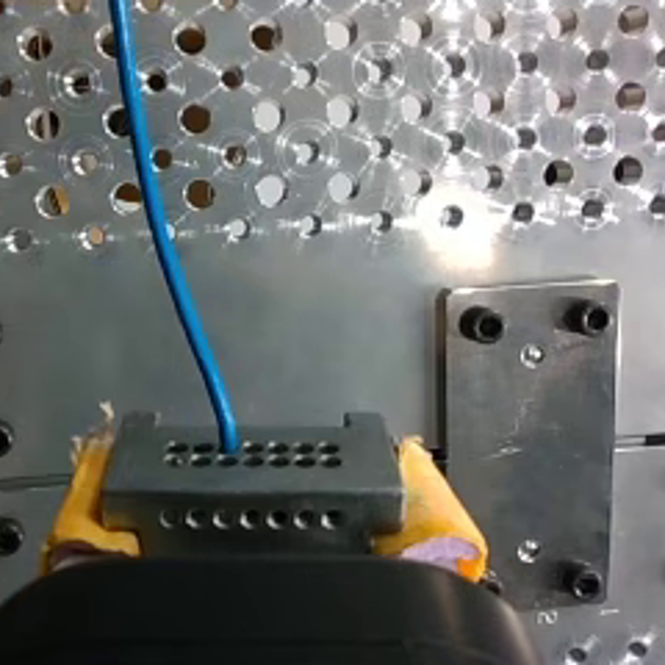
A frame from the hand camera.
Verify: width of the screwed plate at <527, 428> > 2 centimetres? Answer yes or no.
Yes.
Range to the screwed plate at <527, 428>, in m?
0.245 metres.
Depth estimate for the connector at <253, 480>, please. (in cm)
11.3 centimetres.
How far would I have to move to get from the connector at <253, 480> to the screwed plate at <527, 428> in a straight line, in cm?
15.6 centimetres.
